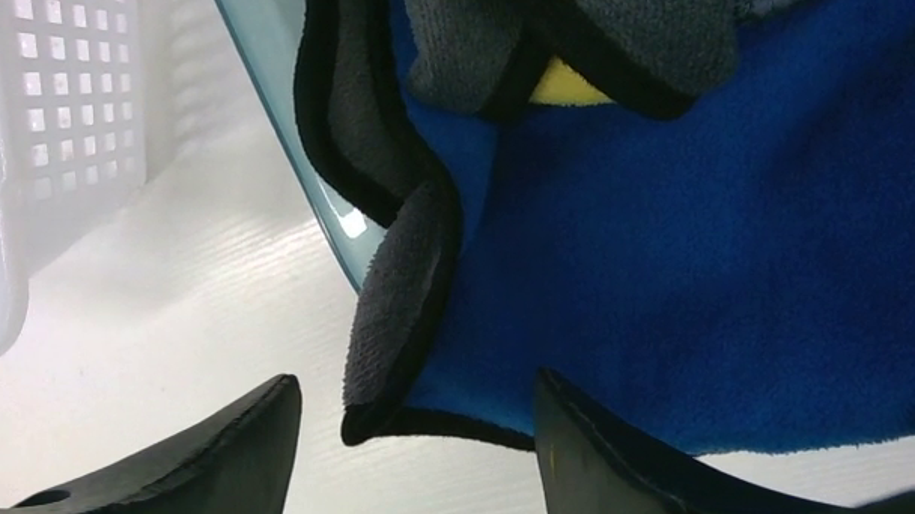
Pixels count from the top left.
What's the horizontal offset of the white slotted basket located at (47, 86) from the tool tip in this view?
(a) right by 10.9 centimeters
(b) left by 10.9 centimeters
b
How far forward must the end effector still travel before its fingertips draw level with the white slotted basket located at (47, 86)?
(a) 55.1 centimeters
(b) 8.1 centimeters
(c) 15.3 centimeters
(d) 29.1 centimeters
b
